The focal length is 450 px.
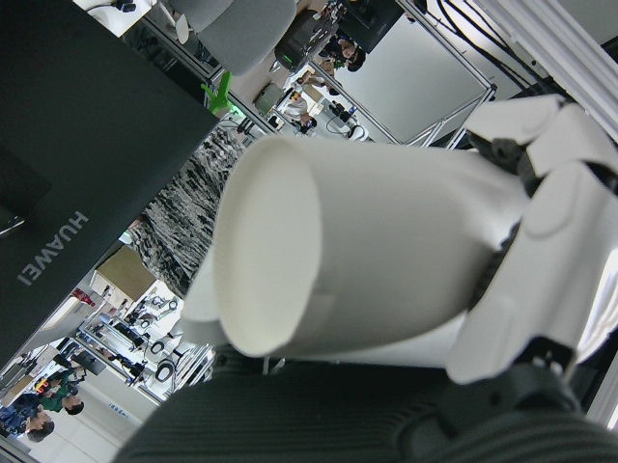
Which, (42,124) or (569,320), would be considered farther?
(42,124)

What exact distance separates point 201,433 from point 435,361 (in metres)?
0.053

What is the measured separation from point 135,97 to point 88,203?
152mm

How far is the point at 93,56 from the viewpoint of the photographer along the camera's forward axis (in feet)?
1.924

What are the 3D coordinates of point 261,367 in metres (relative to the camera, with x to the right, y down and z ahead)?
(-0.013, 0.036, 0.122)

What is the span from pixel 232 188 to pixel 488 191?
0.064 meters

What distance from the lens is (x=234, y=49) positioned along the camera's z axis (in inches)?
74.05

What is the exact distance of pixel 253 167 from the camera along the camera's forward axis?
11.1 centimetres

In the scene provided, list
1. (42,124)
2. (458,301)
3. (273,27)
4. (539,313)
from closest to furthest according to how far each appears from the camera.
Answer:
(539,313), (458,301), (42,124), (273,27)

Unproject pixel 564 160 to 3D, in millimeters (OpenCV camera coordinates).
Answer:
(50, -15, 88)

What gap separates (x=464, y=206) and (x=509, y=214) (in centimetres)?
1.2

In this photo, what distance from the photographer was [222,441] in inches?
3.32

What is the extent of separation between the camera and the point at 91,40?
0.588 m

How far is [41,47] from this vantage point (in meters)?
0.572

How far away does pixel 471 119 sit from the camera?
0.119m

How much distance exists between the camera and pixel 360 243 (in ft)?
0.295

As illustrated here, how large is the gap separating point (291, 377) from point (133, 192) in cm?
53.8

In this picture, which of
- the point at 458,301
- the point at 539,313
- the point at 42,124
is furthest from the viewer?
the point at 42,124

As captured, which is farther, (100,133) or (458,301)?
(100,133)

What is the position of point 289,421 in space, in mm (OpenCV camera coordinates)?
(-4, 37, 89)

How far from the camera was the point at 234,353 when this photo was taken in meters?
0.126

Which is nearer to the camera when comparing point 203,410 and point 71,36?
point 203,410

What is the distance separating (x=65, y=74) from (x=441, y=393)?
25.13 inches
